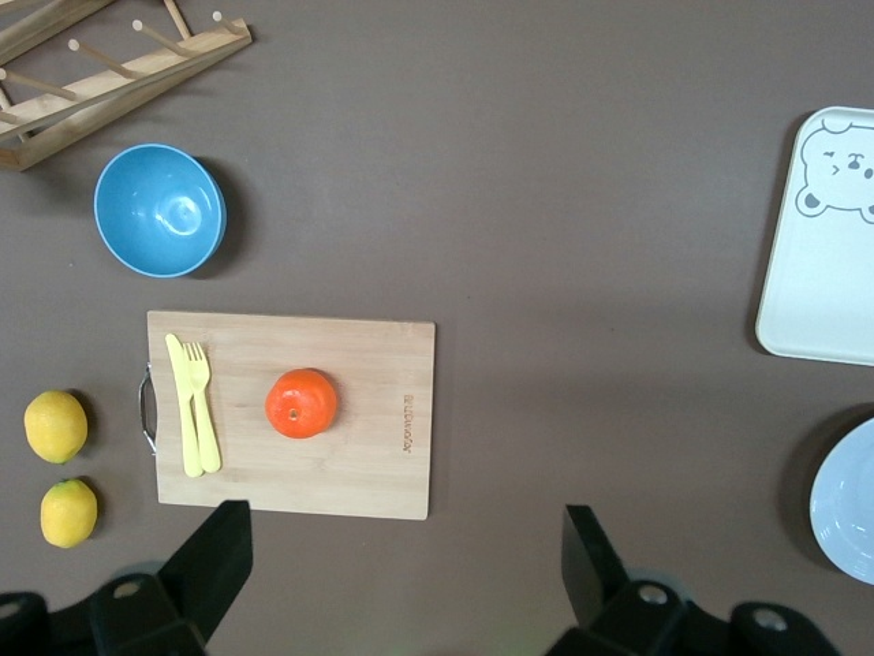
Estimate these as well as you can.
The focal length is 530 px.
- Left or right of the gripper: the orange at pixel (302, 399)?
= left
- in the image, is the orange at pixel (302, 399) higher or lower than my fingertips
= higher
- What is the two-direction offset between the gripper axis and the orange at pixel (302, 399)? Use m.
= left 0.136; down 0.041
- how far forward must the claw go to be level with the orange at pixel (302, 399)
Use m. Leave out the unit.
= 0.389
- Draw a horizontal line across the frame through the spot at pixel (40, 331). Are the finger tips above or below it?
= below
